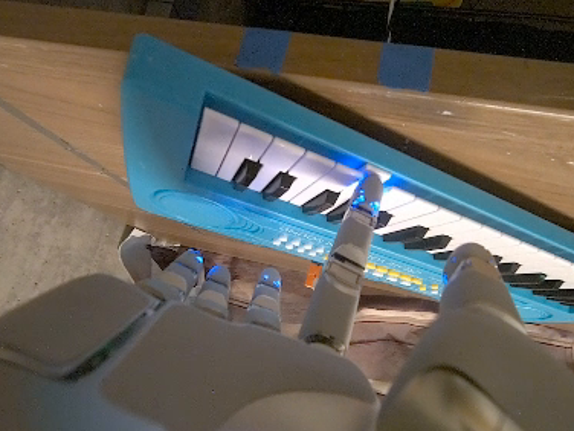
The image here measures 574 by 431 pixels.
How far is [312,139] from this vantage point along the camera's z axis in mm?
164

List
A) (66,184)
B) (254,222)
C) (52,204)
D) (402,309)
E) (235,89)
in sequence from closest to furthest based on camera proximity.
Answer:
(235,89) → (254,222) → (66,184) → (52,204) → (402,309)

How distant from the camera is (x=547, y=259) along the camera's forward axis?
0.222m

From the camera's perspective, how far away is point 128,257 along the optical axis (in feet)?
2.740

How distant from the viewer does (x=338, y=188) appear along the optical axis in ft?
0.624

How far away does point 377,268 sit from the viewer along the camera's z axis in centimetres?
28.8

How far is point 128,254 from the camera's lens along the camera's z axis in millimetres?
835

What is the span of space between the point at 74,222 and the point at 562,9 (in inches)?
51.21

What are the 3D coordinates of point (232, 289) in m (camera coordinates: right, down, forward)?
(-0.141, 0.182, 0.883)

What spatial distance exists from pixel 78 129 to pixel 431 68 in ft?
0.915

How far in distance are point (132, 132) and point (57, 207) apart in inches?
22.15

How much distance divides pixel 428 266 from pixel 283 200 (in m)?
0.130

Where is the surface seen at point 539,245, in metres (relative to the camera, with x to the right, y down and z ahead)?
(0.162, 0.018, 0.212)

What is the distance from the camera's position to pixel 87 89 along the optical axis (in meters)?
0.228

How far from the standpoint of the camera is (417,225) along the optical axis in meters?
0.213

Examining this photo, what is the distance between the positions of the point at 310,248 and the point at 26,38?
210mm

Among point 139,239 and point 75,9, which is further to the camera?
point 139,239

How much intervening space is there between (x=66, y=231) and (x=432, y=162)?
67.6 cm

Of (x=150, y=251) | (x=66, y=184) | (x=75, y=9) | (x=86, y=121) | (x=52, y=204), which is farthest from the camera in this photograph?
(x=150, y=251)

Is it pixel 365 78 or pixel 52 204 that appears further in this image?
pixel 52 204

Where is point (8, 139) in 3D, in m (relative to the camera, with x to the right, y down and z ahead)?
(-0.299, -0.074, 0.379)

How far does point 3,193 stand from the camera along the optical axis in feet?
1.726

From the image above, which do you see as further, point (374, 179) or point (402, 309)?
point (402, 309)
